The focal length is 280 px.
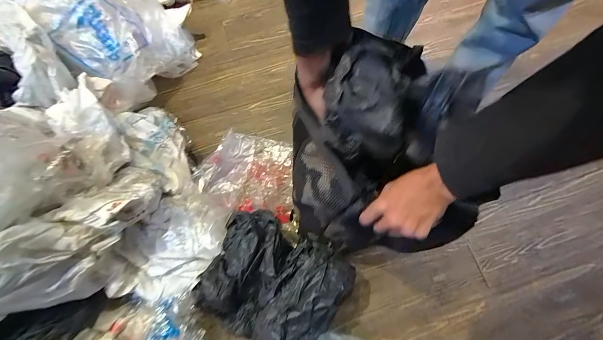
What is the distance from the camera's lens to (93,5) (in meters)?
0.771

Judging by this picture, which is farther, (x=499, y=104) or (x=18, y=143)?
(x=18, y=143)

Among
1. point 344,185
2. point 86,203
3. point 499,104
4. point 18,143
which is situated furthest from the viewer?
point 18,143

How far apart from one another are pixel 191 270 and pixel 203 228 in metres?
0.106

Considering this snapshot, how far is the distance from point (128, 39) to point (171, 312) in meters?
0.742

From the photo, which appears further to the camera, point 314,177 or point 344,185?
point 314,177

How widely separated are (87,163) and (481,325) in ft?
3.300

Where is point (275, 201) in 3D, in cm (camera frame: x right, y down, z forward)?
(-7.4, 9.1, 80.6)

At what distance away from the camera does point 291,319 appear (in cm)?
51.7

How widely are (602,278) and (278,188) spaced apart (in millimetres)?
867

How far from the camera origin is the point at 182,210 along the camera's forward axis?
689 millimetres

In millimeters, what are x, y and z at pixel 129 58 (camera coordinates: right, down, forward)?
(-487, -316, 791)

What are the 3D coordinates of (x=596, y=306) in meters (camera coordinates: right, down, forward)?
(0.729, 0.337, 0.691)

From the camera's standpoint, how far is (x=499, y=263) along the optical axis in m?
0.735

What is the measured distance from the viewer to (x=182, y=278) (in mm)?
669

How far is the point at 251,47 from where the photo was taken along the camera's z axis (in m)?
0.988

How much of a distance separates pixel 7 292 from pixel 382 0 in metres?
0.880

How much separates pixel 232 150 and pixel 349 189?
0.526m

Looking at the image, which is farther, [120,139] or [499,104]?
[120,139]

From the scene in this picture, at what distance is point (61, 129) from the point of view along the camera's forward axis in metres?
0.674

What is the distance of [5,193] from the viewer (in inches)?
17.91

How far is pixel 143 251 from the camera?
0.665m

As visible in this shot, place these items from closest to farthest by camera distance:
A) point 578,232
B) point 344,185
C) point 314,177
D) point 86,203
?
point 344,185 → point 314,177 → point 86,203 → point 578,232
